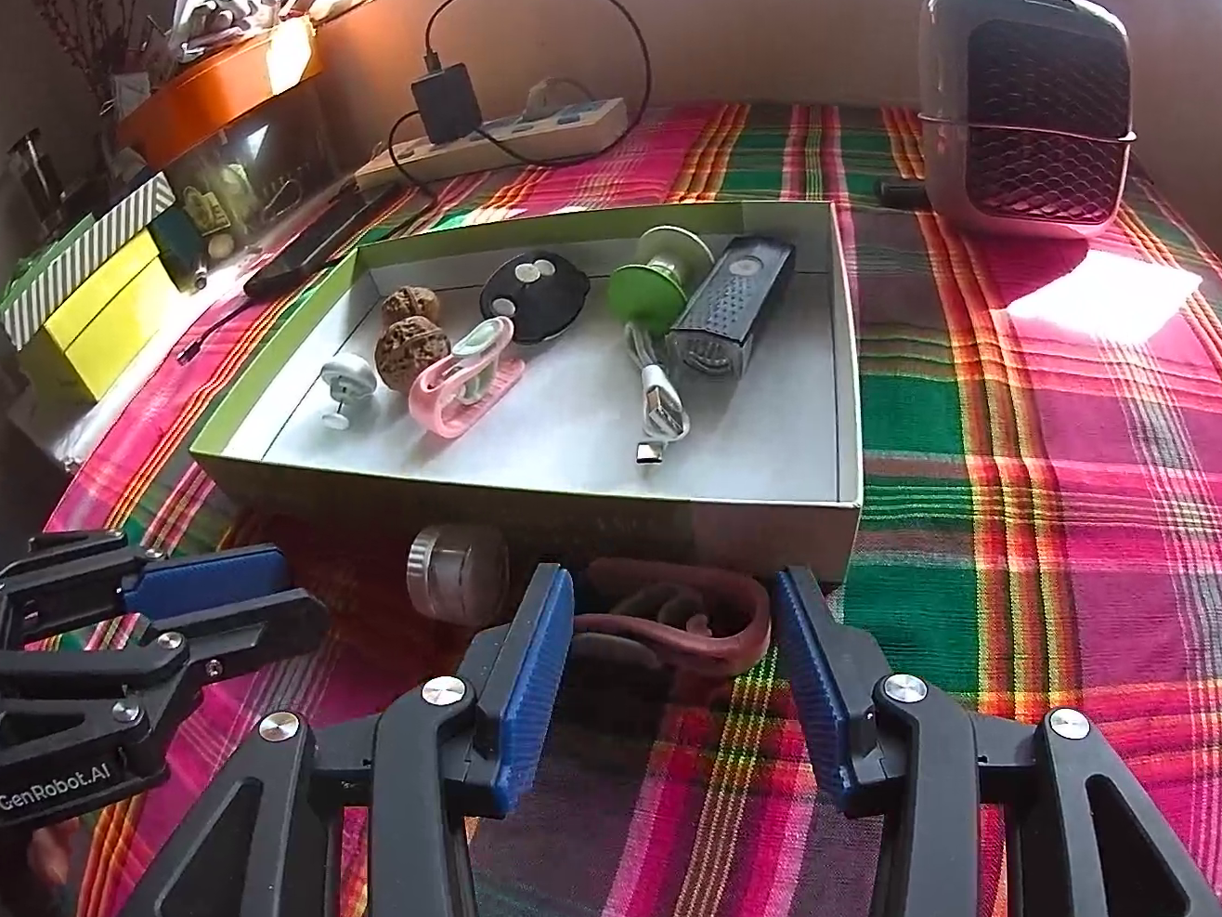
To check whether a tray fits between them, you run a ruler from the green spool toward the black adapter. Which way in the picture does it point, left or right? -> left
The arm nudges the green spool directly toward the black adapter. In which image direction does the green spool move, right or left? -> left
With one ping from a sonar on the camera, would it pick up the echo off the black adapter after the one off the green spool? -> yes
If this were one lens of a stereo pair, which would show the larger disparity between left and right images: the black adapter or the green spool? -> the green spool
